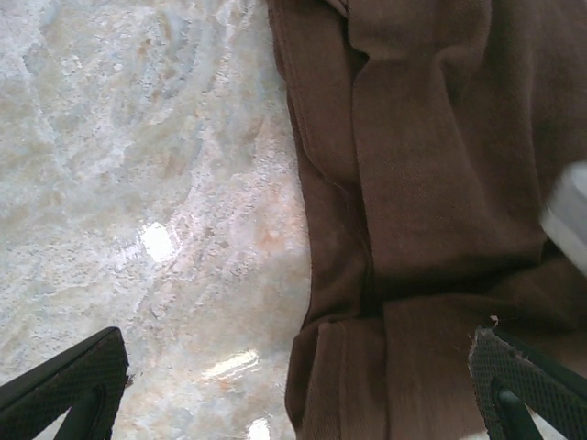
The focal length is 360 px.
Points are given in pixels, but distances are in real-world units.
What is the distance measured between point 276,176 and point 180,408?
0.556 feet

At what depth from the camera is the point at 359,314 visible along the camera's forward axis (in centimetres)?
23.3

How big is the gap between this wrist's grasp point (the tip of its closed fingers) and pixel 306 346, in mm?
124

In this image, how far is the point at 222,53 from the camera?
247 mm

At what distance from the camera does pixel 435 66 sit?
0.23m

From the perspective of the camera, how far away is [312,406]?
0.18 meters

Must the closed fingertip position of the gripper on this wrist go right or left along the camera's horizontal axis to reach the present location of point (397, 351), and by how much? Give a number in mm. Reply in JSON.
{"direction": "right", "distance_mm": 56}

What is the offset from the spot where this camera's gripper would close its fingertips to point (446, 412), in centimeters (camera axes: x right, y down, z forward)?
(7.8, 6.4, 8.8)

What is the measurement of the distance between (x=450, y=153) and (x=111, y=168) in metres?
0.22

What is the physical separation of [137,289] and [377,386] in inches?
6.41

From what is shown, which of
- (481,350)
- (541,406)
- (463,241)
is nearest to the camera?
(541,406)

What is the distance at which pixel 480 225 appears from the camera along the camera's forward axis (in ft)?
0.72

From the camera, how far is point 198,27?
247 millimetres

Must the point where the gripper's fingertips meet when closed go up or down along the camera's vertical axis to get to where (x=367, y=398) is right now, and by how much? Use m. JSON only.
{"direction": "down", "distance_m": 0.058}

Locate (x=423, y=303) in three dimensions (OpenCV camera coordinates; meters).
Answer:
(0.078, 0.048, 0.214)

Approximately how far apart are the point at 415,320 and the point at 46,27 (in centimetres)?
30.4

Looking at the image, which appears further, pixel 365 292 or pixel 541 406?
pixel 365 292

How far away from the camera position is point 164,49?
0.802 feet

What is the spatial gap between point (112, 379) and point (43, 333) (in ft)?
0.63

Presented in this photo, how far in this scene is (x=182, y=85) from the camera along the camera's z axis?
0.24 m

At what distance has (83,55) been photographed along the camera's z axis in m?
0.24

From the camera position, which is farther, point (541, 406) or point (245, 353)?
point (245, 353)

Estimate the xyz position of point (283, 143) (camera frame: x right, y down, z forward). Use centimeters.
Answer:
(-0.6, -5.5, 24.9)

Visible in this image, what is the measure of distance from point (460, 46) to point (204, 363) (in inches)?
10.63

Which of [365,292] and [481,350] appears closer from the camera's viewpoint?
[481,350]

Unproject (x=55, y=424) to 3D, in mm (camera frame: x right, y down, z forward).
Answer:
(-153, 130, 229)

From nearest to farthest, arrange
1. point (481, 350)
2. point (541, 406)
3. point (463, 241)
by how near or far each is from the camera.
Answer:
point (541, 406)
point (481, 350)
point (463, 241)
